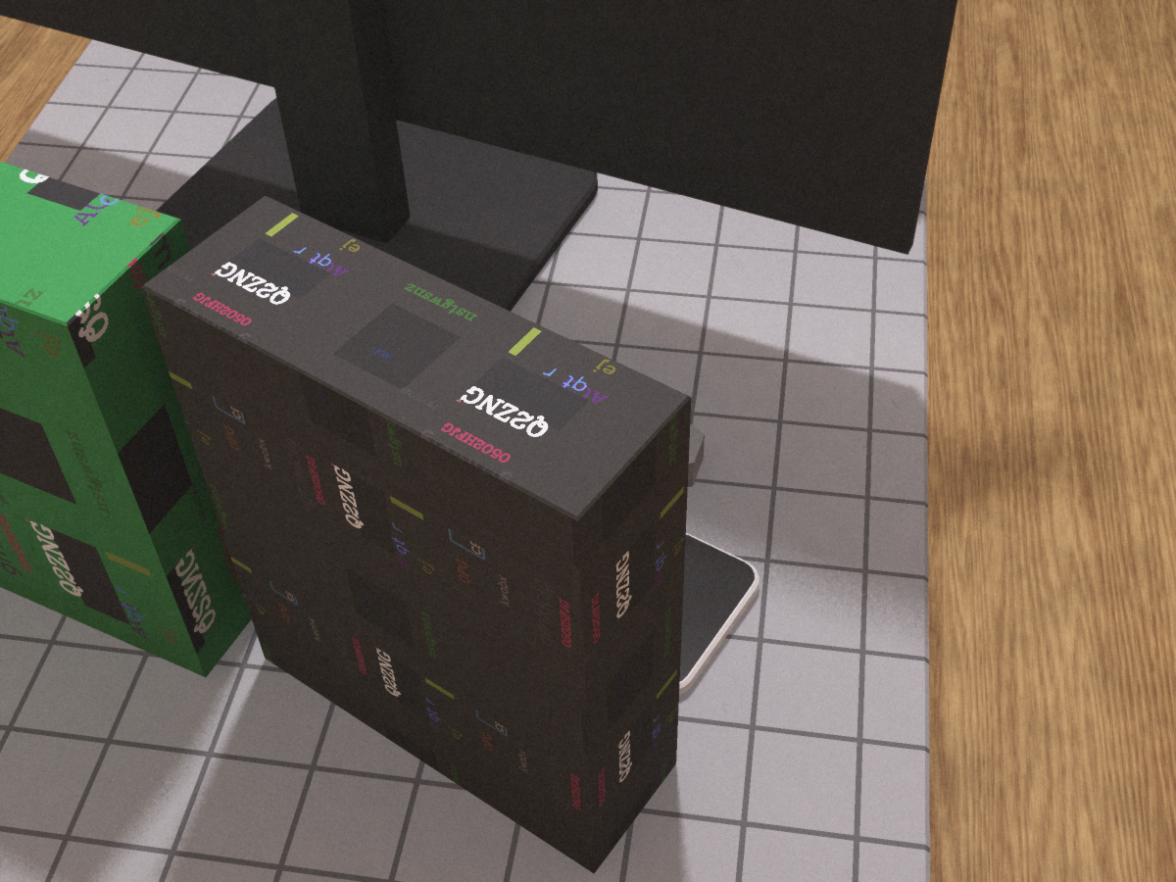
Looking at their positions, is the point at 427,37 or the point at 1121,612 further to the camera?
the point at 1121,612

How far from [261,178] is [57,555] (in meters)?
0.31

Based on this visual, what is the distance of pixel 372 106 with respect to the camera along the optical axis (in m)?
0.72

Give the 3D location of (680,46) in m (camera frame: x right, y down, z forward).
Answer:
(0.042, -0.177, 0.645)

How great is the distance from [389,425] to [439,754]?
0.19 m

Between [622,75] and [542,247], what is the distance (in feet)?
0.44

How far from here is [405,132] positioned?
853 millimetres

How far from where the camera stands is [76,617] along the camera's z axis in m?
0.62

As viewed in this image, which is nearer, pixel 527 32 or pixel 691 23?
pixel 691 23

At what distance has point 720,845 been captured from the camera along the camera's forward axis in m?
0.55

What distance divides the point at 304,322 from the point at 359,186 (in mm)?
335

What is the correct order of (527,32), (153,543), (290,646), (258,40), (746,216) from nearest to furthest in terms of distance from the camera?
(153,543) < (290,646) < (527,32) < (258,40) < (746,216)

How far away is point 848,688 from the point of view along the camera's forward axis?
0.59 m

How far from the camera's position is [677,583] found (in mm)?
480

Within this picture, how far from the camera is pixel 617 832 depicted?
54.4 cm

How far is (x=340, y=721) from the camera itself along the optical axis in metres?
0.59

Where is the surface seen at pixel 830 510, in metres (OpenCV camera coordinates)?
(0.112, 0.032, 0.661)

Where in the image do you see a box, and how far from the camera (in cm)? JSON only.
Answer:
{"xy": [441, 515], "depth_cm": 43.3}
